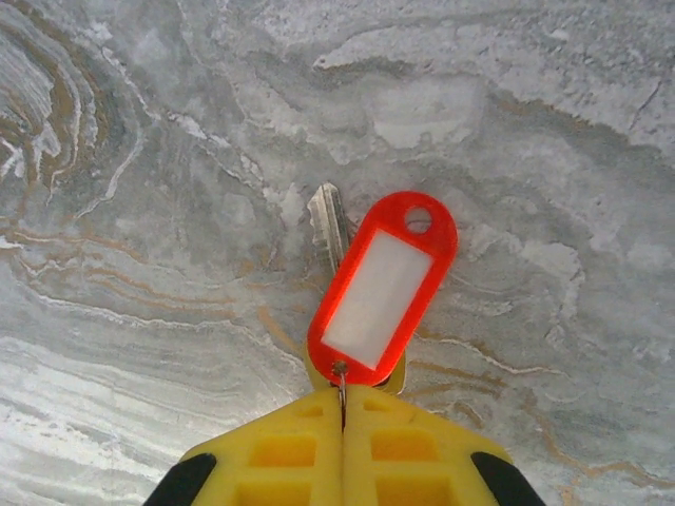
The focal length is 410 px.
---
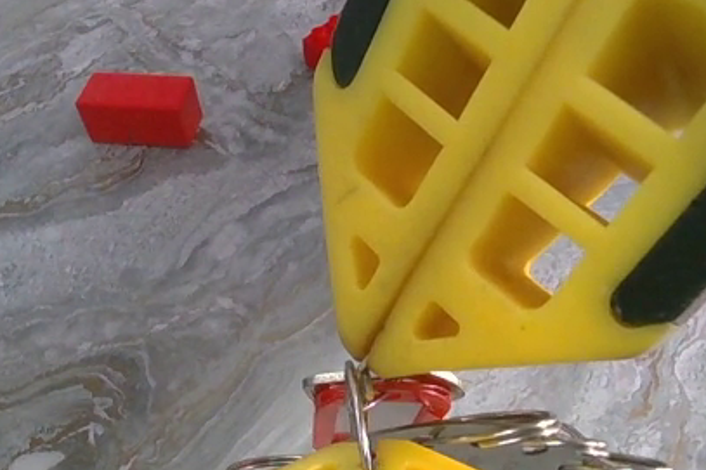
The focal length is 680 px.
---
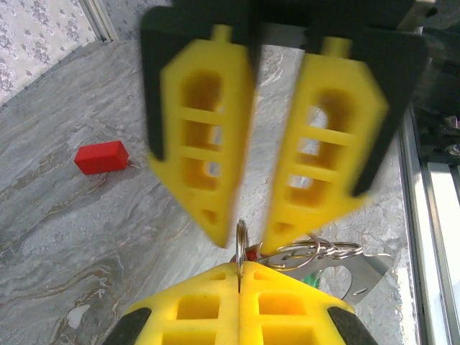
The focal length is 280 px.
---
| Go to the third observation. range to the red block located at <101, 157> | 37.1 cm |
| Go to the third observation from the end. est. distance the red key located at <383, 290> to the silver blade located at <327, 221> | 2.1 cm |
